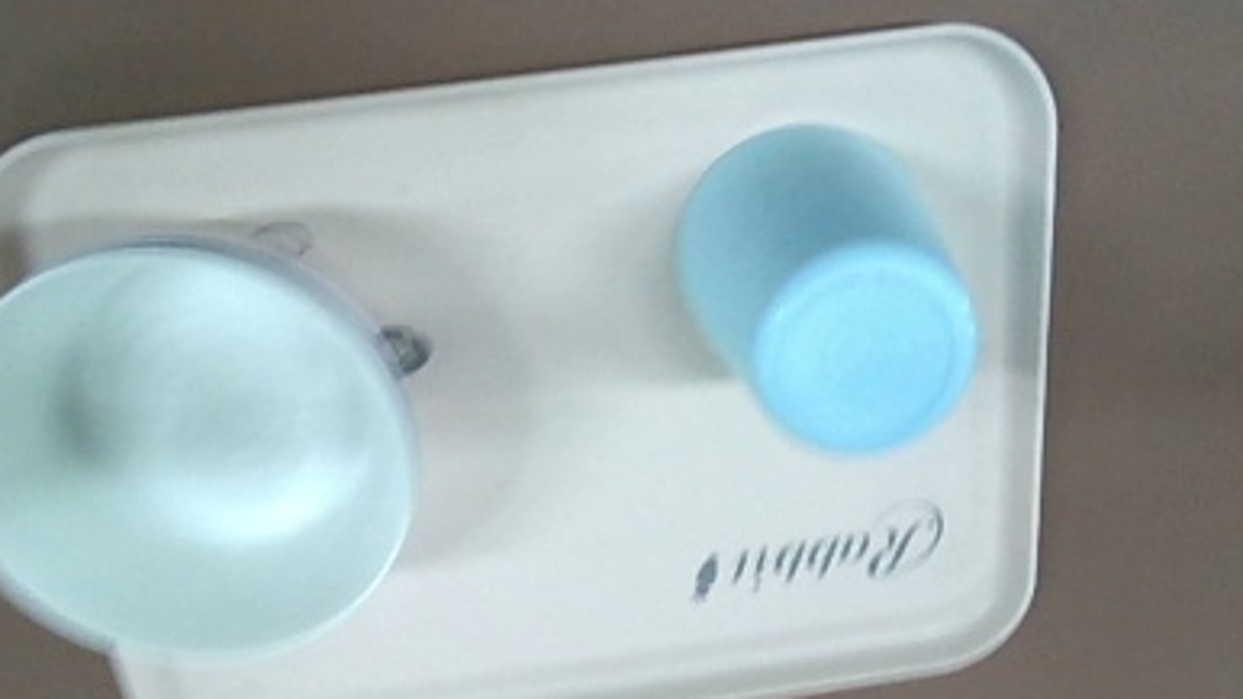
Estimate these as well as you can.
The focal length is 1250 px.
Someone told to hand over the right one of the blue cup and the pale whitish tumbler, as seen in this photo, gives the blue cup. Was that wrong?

no

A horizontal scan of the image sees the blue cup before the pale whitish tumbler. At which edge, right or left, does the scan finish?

left

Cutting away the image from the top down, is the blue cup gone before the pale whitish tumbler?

yes

